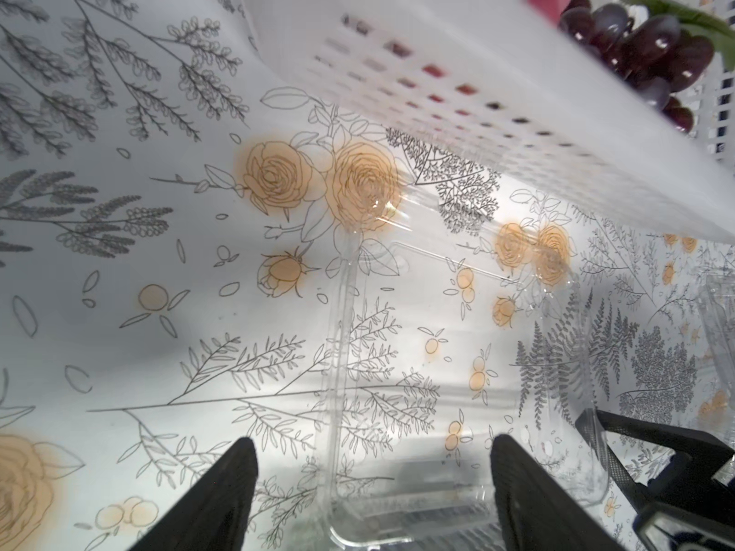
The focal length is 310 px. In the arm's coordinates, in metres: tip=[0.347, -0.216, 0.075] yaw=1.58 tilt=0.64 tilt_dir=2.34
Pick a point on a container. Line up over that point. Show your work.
Container: pixel (504, 364)
Where the gripper would land: (312, 384)
Offset right in the image ≈ 0.128 m
Offset up in the image ≈ -0.009 m (measured in the arm's xy plane; from this camera angle, the point appears above the landing spot)
Image right, in the arm's axes = (cos(yaw), sin(yaw)) = (cos(1.58), sin(1.58)) = (-0.009, 1.000)
Image up, in the arm's axes = (-sin(yaw), cos(yaw)) = (-1.000, -0.009)
Move = offset right × image right + offset up × image up = 0.128 × (-0.009, 1.000) + (-0.009) × (-1.000, -0.009) = (0.008, 0.128) m
Target = tip + move = (0.347, -0.216) + (0.008, 0.128) = (0.355, -0.088) m
Length of the move = √(0.008² + 0.128²) = 0.128 m
Lined up before the move (within 0.02 m)? 0.128 ≥ 0.02, so no
